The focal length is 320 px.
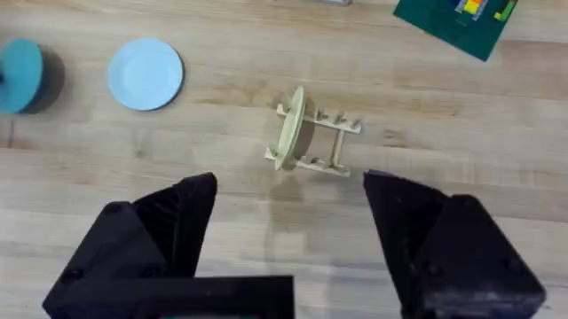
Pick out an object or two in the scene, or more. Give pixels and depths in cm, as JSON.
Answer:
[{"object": "rack", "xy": [324, 141], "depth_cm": 48.7}]

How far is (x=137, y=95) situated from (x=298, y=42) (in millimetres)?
260

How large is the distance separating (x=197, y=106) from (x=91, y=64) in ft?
0.597

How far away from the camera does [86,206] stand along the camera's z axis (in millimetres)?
481

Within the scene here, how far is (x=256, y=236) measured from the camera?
472 millimetres

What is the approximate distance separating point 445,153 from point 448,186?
4.9 cm

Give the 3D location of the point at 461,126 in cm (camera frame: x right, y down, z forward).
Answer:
(26.0, -4.3, 48.6)

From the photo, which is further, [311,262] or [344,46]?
[344,46]

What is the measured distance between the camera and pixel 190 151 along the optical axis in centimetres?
48.8

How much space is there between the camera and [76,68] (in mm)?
506

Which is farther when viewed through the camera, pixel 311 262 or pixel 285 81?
pixel 285 81

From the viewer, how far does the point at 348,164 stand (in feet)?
1.582

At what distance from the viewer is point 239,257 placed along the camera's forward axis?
46.9cm

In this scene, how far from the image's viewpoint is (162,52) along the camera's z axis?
0.499m

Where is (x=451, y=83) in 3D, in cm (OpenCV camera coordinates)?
(24.9, -10.9, 49.5)

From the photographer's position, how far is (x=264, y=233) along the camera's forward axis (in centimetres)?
47.3

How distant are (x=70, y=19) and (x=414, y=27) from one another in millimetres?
544
